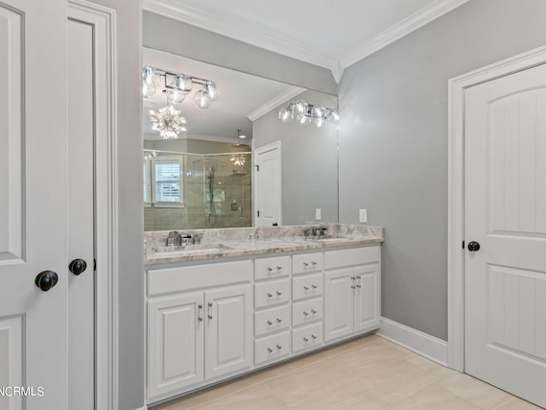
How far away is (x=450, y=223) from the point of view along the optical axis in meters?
2.21

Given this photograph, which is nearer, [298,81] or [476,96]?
[476,96]

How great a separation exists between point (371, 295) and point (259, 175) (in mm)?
1459

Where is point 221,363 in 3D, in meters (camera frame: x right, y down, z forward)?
(-0.33, 1.00, 1.89)

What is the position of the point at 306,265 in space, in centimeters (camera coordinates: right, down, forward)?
(25, 46, 227)

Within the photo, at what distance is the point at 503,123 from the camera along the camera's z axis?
194cm

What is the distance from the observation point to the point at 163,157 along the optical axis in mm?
2272

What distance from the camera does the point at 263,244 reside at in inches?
91.6

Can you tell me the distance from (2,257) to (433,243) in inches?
101

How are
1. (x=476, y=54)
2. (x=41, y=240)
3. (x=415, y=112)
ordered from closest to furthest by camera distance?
(x=41, y=240) < (x=476, y=54) < (x=415, y=112)

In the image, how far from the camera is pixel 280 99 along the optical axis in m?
2.84

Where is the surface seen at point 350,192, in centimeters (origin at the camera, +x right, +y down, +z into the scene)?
(78, -13, 303)

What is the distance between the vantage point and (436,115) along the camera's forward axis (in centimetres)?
230

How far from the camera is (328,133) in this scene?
3136mm

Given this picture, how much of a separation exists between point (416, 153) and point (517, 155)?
0.66m

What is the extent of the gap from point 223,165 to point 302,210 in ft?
3.05

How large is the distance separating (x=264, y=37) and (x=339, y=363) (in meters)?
2.72

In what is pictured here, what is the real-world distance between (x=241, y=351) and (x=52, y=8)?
202 centimetres

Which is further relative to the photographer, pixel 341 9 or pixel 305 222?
pixel 305 222

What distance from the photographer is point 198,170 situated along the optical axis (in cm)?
242

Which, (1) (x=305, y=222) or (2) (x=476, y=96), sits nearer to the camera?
(2) (x=476, y=96)

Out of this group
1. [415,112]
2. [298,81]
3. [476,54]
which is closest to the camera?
[476,54]

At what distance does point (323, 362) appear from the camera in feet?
7.48
